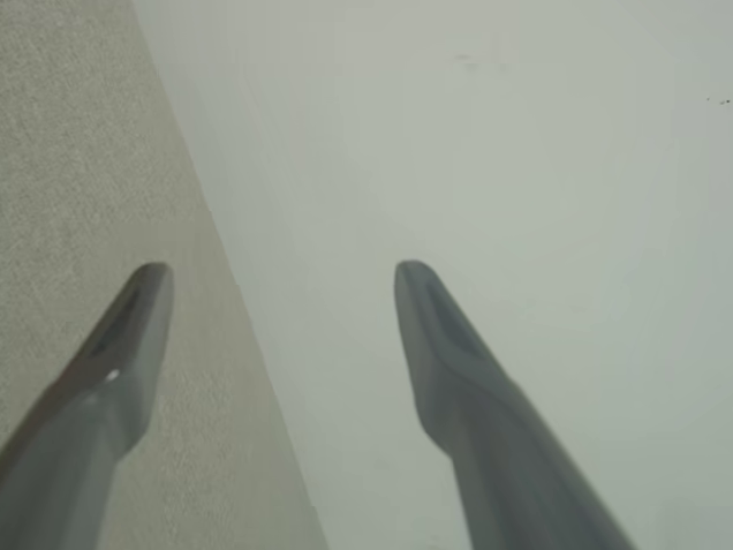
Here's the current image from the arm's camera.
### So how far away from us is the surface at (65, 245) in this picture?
22.6 cm

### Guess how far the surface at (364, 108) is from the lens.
58.2 cm

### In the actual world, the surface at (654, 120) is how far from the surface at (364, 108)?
29.7 cm

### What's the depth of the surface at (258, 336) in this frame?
71.4 cm

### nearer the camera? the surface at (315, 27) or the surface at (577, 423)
The surface at (315, 27)

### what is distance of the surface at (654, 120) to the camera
60.0 cm

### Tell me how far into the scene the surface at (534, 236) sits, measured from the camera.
65.9 cm

